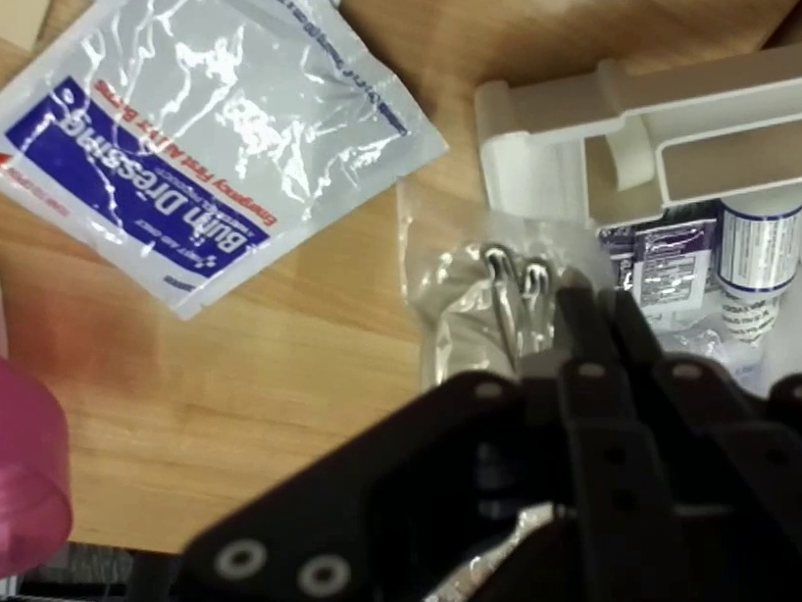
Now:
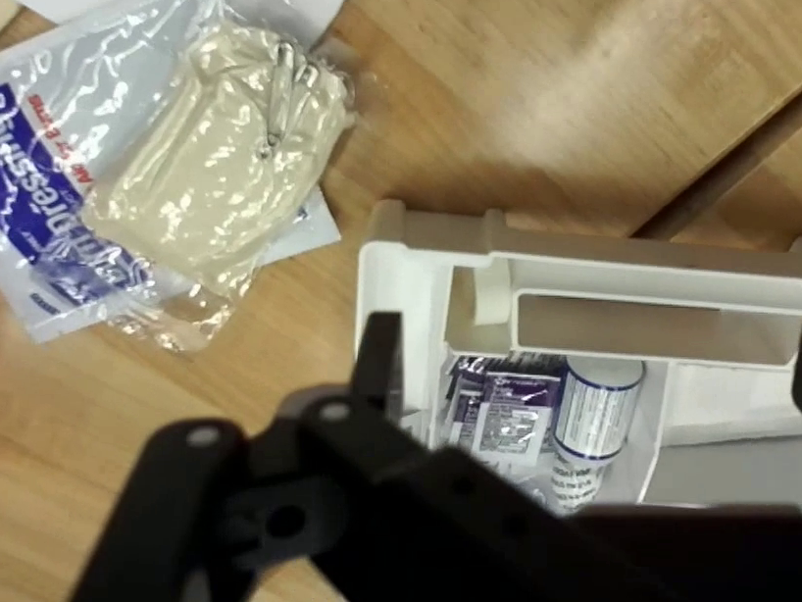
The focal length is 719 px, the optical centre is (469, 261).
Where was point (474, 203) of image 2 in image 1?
[579, 59]
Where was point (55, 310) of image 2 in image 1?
[190, 286]
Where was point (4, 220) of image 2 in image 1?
[114, 214]
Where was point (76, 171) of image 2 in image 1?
[166, 147]
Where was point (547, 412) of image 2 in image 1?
[706, 254]
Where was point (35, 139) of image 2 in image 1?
[116, 126]
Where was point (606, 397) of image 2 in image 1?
[773, 227]
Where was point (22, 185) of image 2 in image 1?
[119, 176]
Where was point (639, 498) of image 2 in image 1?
out of view
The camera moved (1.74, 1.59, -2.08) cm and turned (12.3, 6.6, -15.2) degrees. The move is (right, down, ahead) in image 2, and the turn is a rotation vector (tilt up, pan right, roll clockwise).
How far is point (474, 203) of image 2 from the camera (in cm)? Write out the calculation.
Match in image 1: (579, 59)
Lens distortion: small
Without the rotation = (579, 59) rotated by (-12.3, -6.6, 15.2) degrees = (521, 242)
Disparity in x = 521 - 474 = 47 px
Pixels from centre = 521 - 469 = 52 px
Depth = (focal length * move right - pixels from centre * move ahead) / disparity = (719 * 1.74 - 52 * (-2.08)) / 47 = (1251.06 - (-108.16)) / 47 = 1359.22 / 47 = 28.9 cm
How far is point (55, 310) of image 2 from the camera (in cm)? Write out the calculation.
Match in image 1: (190, 286)
Lens distortion: small
Without the rotation = (190, 286) rotated by (-12.3, -6.6, 15.2) degrees = (66, 356)
Disparity in y = 356 - 310 = 46 px
Pixels from centre = 356 - 261 = 95 px
Depth = (focal length * move down - pixels from centre * move ahead) / disparity = (719 * 1.59 - 95 * (-2.08)) / 46 = (1143.21 - (-197.6)) / 46 = 1340.81 / 46 = 29.1 cm
